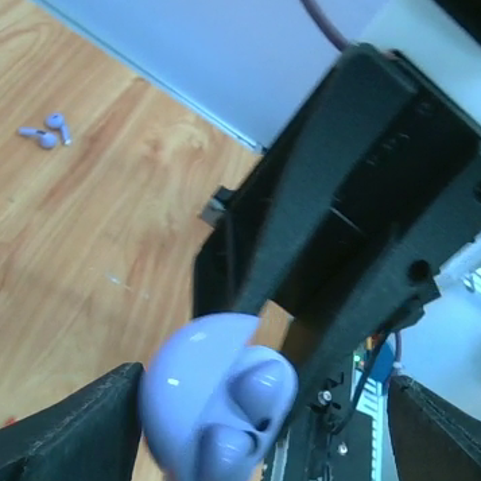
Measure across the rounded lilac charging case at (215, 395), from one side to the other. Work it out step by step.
True span ≈ 4.2 cm
Opposite edges: (164, 476), (248, 345)
Span in the image = √((248 - 164)² + (476 - 345)²) = 156 px
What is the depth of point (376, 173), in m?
0.18
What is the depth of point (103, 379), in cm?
12.9
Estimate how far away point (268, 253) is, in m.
0.16
